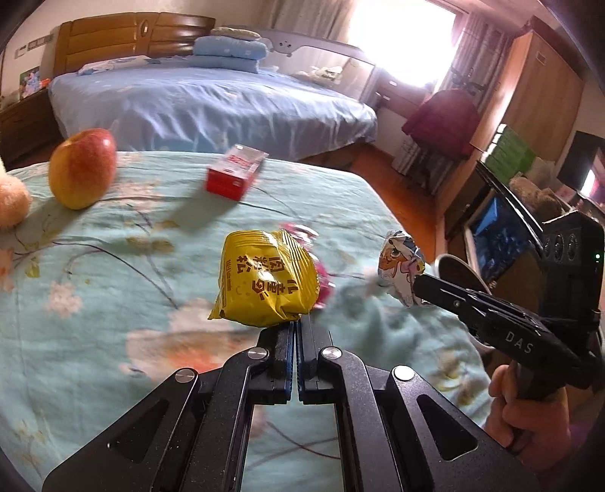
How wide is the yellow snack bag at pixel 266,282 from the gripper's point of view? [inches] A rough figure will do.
2in.
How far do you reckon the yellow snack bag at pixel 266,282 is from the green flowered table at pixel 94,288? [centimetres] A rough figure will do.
15cm.
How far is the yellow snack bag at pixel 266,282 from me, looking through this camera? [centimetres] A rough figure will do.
10cm.
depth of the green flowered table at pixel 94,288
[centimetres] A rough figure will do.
14cm.
